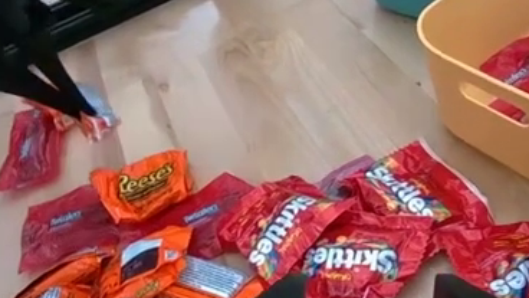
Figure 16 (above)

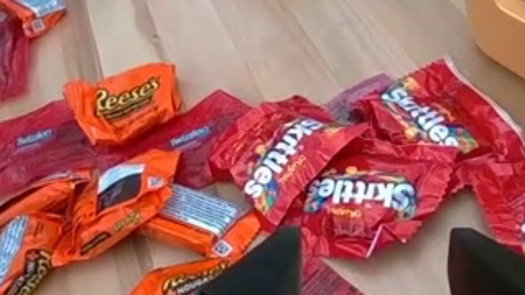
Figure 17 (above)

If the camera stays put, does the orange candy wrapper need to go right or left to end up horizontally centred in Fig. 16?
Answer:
right
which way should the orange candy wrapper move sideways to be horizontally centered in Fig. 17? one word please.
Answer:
right
